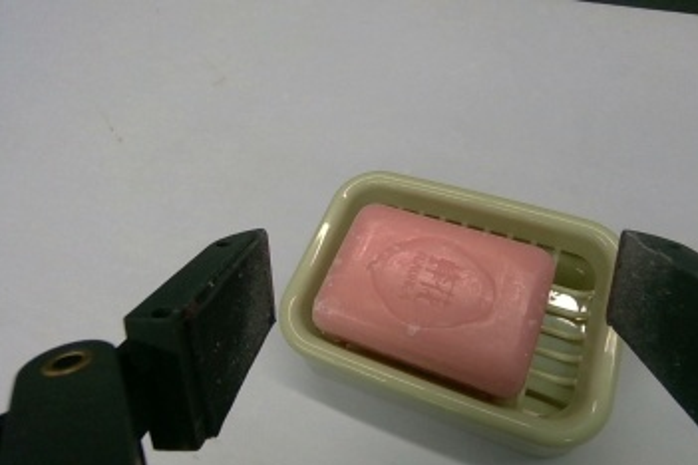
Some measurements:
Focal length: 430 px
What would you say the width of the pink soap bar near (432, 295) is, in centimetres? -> Roughly 5.2 centimetres.
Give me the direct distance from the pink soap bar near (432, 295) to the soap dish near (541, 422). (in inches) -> Close to 2.1 inches.
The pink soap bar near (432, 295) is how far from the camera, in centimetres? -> Its depth is about 14.7 centimetres.
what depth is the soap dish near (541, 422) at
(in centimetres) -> About 13.7 centimetres from the camera.
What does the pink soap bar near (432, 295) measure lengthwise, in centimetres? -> About 7.4 centimetres.
